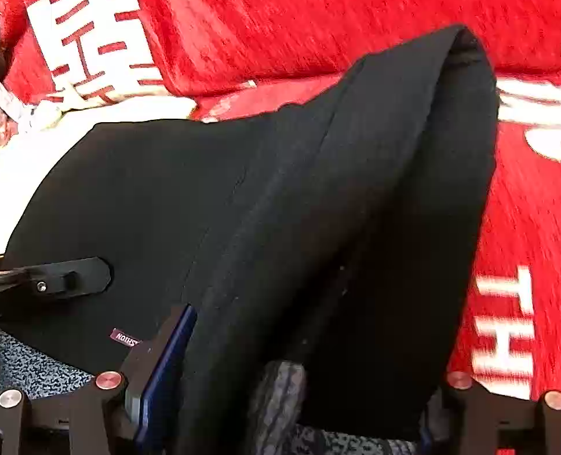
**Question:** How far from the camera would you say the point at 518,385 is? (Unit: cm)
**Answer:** 15.1 cm

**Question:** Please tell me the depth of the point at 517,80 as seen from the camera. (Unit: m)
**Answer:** 0.338 m

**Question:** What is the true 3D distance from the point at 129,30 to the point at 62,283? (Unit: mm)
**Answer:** 528 mm

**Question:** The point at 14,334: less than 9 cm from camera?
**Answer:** no

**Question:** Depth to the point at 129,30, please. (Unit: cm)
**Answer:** 50.2 cm

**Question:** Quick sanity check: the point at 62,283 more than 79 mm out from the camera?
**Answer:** yes

